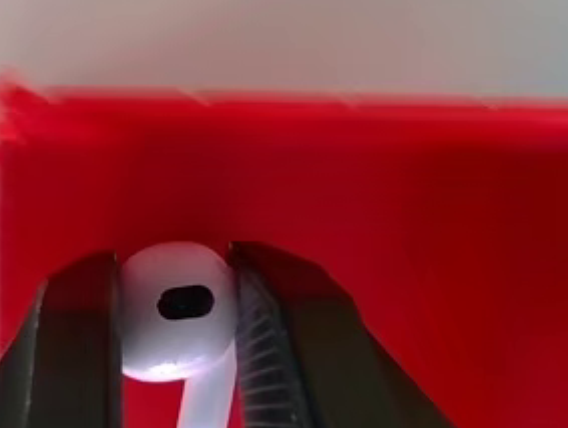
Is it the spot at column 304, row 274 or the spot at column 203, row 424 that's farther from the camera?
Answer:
I think the spot at column 203, row 424.
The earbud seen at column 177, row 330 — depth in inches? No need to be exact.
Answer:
Depth: 4in.
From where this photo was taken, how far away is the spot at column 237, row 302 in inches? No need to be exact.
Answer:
That's 4in.
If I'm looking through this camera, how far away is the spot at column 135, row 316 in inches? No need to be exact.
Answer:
Looks like 4in.
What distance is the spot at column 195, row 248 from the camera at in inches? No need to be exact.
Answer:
Depth: 4in.
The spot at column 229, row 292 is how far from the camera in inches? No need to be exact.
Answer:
The camera is 4in from the spot at column 229, row 292.
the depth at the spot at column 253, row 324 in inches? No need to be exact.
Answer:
4in, roughly.
